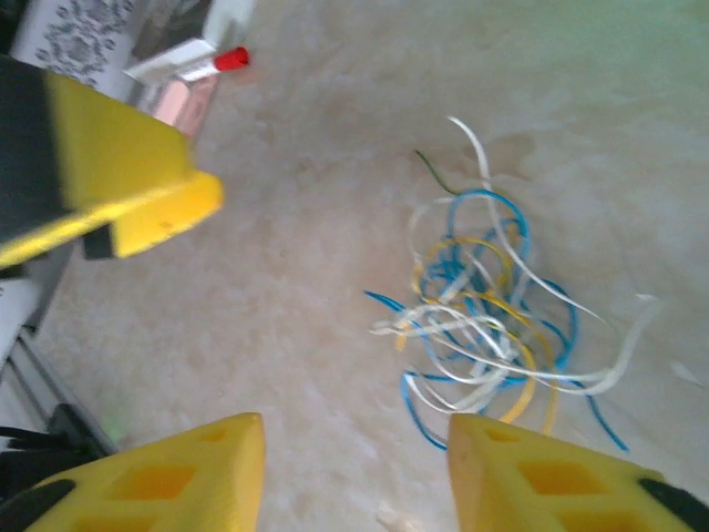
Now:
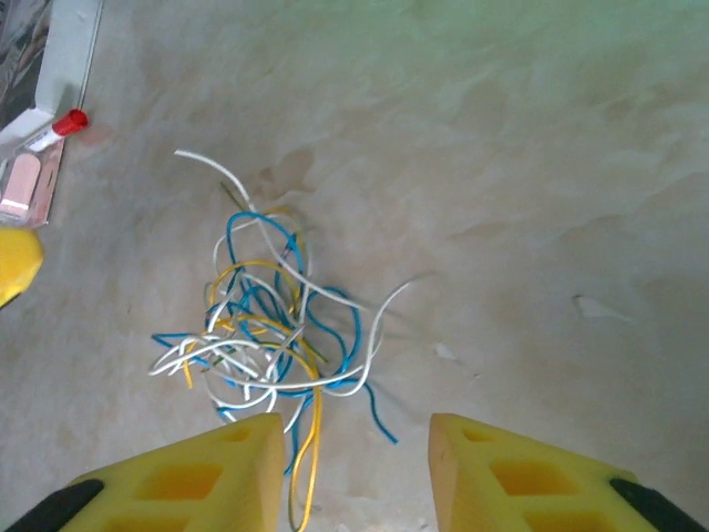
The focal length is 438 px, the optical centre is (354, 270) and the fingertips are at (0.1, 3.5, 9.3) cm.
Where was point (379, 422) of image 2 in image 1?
[606, 427]
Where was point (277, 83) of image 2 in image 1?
[495, 61]
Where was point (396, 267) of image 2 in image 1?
[631, 277]
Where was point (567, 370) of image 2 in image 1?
out of view
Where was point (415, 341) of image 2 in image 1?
[648, 355]
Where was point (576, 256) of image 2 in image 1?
out of view
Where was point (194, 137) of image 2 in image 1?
[381, 99]
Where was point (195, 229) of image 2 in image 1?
[374, 191]
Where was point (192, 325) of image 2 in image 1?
[364, 284]
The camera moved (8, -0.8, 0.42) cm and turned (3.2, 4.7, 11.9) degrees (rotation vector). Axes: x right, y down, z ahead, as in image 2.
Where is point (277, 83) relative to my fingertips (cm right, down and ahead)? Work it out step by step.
Match in image 1: (495, 61)
Lens distortion: small
Corrected for the turn = (495, 61) rotated by (-3.2, -4.7, -11.9) degrees = (412, 74)
Disparity in x = 412 - 277 = 135 px
Pixels from centre = 412 - 354 = 58 px
Depth = (focal length × move right - pixels from centre × move ahead) / disparity = (438 × 8 - 58 × 0.42) / 135 = (3504 - 24.36) / 135 = 3479.64 / 135 = 25.8 cm
Right of the camera = (x - centre x) × depth / focal length = (277 - 354) × 25.8 / 438 = -4.5 cm
Down from the camera = (y - centre y) × depth / focal length = (83 - 270) × 25.8 / 438 = -11.0 cm
Offset = (right, down, depth) - fingertips = (-4.5, -11.0, 25.8) - (0.1, 3.5, 9.3) = (-4.6, -14.5, 16.5) cm
Would the fingertips close on that exact spot? no
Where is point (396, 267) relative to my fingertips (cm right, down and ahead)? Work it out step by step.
Match in image 1: (631, 277)
Lens distortion: small
Corrected for the turn = (631, 277) rotated by (-3.2, -4.7, -11.9) degrees = (581, 249)
Disparity in x = 581 - 396 = 185 px
Pixels from centre = 581 - 354 = 227 px
Depth = (focal length × move right - pixels from centre × move ahead) / disparity = (438 × 8 - 227 × 0.42) / 185 = (3504 - 95.34) / 185 = 3408.66 / 185 = 18.4 cm
Right of the camera = (x - centre x) × depth / focal length = (396 - 354) × 18.4 / 438 = 1.8 cm
Down from the camera = (y - centre y) × depth / focal length = (267 - 270) × 18.4 / 438 = -0.1 cm
Offset = (right, down, depth) - fingertips = (1.8, -0.1, 18.4) - (0.1, 3.5, 9.3) = (1.7, -3.6, 9.1) cm
Would the fingertips close on that exact spot? no
